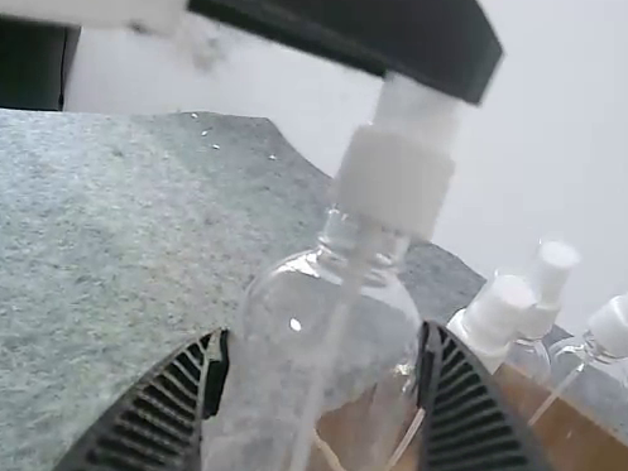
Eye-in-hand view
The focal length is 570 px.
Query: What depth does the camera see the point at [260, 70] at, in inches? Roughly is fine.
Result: 31 inches.
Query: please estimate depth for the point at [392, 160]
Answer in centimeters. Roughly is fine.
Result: 11 centimeters.
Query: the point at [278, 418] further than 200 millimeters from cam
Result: No.
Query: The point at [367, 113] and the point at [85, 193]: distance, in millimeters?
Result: 324 millimeters.
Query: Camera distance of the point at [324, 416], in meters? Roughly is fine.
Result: 0.13 meters.
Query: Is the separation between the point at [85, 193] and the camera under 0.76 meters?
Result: Yes.
